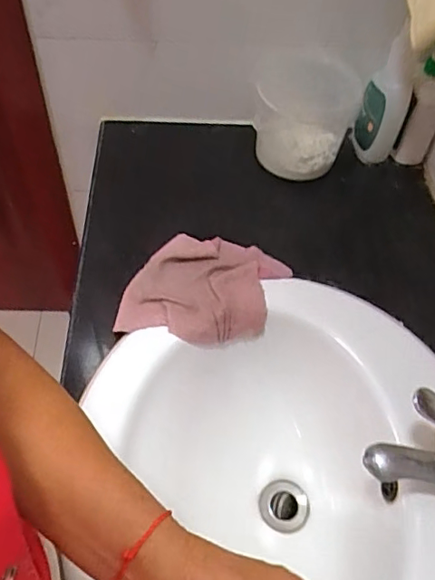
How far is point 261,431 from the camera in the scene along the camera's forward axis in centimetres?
67.9

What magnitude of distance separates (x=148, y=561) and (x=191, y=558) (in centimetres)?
2.6

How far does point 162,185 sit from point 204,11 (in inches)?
11.82

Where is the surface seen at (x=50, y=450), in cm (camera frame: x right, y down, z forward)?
(-10.7, 10.3, 33.3)

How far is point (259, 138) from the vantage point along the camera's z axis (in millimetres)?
786

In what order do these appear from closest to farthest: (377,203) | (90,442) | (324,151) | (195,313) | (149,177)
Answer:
(90,442) → (195,313) → (324,151) → (377,203) → (149,177)

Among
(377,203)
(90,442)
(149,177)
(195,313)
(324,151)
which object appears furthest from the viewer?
(149,177)

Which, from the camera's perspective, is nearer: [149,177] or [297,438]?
[297,438]

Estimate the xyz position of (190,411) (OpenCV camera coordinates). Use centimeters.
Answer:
(-3.5, 16.0, 68.9)

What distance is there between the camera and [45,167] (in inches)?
40.94

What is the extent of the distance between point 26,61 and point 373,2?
54.4 centimetres

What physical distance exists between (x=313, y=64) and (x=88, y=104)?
37.3 centimetres

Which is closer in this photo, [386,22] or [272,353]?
[272,353]

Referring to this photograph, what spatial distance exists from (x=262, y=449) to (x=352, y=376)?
0.154m

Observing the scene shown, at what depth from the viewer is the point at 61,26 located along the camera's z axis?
771 millimetres

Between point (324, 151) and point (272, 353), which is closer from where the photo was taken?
point (272, 353)

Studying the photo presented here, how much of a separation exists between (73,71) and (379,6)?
0.487 metres

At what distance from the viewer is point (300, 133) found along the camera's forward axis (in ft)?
2.376

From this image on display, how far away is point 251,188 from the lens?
94.3cm

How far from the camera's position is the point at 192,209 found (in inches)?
39.27

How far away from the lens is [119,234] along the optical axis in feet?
3.550

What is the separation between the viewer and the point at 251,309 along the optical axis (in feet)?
2.139

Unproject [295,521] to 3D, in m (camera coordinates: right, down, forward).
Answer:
(0.096, 0.286, 0.645)
